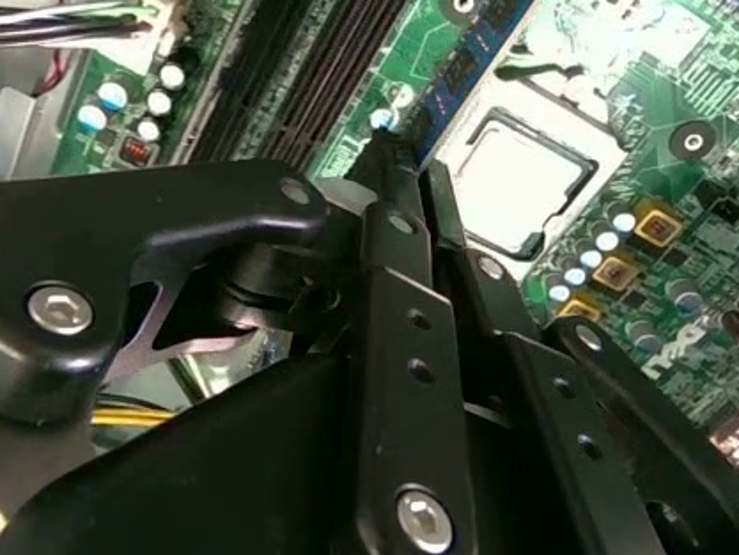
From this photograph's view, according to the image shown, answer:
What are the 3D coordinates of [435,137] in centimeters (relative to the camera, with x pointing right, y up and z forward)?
(1.5, 3.3, 16.3)

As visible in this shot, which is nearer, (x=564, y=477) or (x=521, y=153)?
(x=564, y=477)

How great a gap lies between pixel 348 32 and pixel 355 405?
12.3 cm

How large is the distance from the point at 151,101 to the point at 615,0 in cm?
12.1

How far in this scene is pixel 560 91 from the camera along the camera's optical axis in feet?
0.602

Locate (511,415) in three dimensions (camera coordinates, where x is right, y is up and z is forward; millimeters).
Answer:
(19, -18, 96)

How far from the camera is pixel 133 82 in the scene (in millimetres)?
189

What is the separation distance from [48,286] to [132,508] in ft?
0.089

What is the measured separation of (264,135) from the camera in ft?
0.627

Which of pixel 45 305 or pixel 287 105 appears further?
pixel 287 105

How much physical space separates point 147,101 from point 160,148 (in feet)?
0.051

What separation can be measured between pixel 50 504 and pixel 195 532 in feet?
0.041

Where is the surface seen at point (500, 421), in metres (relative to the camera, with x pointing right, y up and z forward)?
(0.018, -0.019, 0.097)

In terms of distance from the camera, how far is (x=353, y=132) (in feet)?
0.639

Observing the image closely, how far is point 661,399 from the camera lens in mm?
117

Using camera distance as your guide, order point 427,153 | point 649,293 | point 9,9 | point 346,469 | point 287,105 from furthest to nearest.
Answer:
point 649,293 → point 287,105 → point 427,153 → point 9,9 → point 346,469

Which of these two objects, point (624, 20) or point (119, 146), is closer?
point (624, 20)

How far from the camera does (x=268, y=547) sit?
0.214 ft

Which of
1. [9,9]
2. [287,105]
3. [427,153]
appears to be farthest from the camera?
[287,105]

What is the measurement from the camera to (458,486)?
0.073 meters

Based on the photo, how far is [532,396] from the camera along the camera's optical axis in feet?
0.307

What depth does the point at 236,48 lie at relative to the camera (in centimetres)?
17.2
